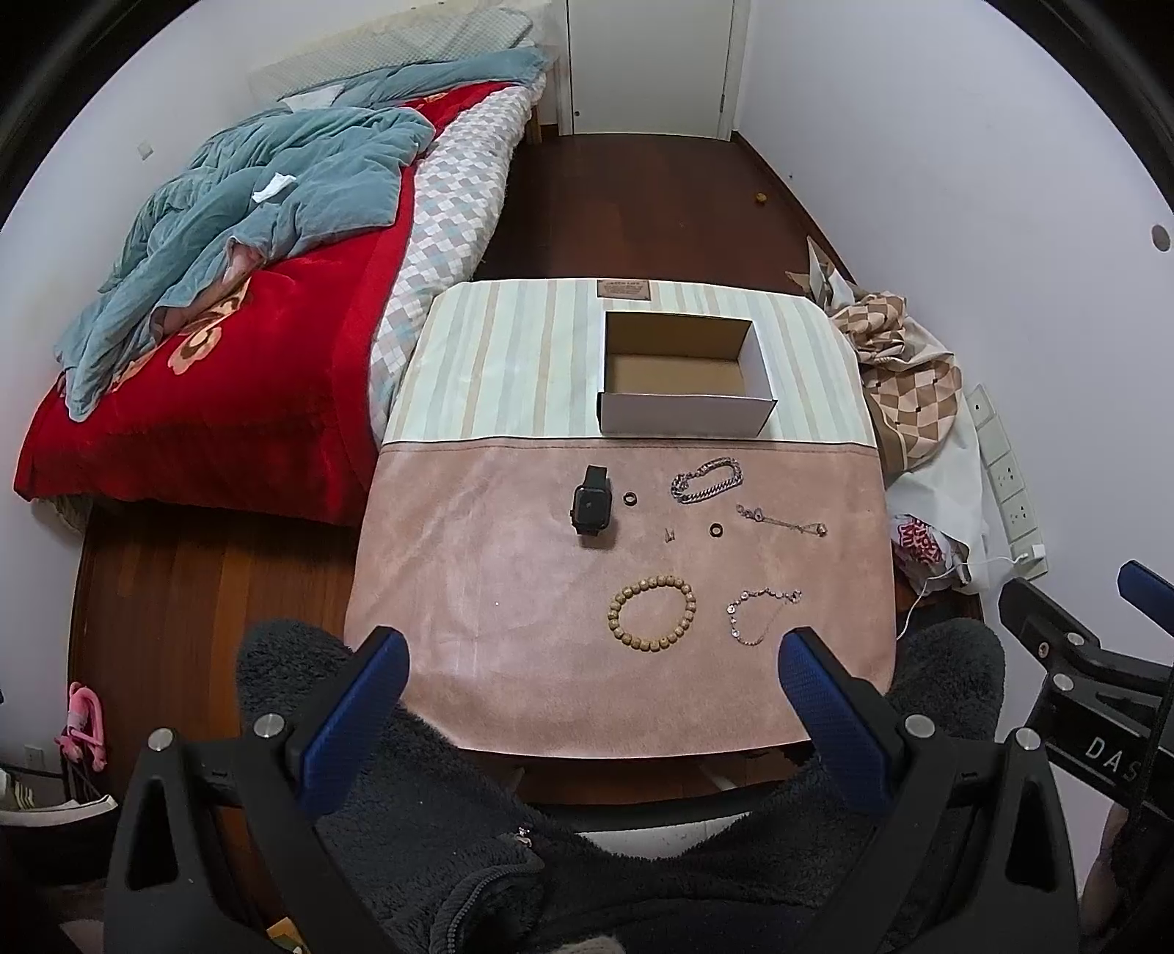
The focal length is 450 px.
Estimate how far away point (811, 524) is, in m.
0.440
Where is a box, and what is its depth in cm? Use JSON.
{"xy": [679, 376], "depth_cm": 52.0}
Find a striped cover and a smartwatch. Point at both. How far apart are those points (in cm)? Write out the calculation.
Striped cover: pixel (507, 356), depth ≈ 53.8 cm
Smartwatch: pixel (593, 494), depth ≈ 40.5 cm
Offset across the image ≈ 20.5 cm
Depth offset = 53.8 − 40.5 = 13.3 cm
Distance = √(offset across the image² + depth offset²) = √(20.5² + 13.3²) = 24.4 cm
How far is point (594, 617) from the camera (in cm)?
40.6
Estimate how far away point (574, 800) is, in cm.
70.3
